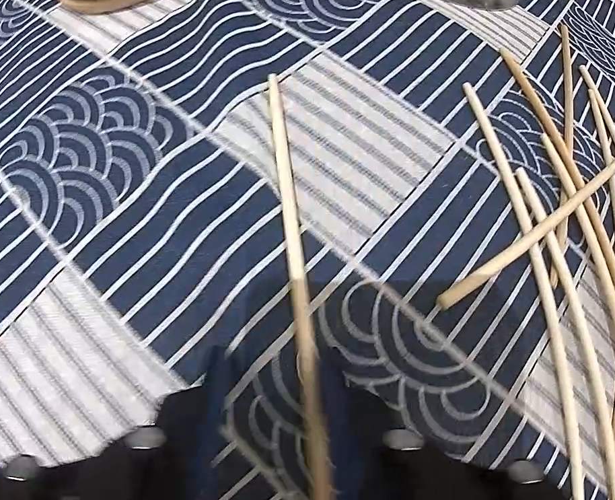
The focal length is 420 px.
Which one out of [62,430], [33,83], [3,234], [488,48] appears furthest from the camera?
[488,48]

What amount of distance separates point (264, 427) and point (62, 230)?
0.102 metres

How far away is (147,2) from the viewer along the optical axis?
0.601 feet

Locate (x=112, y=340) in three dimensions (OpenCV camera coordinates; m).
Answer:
(-0.064, 0.030, 0.124)

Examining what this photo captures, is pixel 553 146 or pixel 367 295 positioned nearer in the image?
pixel 367 295

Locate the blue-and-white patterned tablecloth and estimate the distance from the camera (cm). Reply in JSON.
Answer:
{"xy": [57, 199], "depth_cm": 13.9}

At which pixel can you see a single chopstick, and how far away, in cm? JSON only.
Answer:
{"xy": [297, 266], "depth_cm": 13.9}

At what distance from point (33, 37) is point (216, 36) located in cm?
11.0

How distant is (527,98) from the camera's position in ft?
0.592

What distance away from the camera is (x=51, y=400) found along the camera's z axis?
0.375 ft

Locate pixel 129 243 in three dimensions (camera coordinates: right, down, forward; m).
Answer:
(-0.062, -0.003, 0.136)

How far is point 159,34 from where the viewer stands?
0.568 ft

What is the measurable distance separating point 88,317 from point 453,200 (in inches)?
5.54

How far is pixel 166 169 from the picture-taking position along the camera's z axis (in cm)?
14.7

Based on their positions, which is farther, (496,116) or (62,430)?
(496,116)

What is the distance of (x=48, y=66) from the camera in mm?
163

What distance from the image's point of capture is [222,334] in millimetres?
129

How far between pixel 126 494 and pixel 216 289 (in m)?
0.081

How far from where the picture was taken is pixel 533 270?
5.81 inches
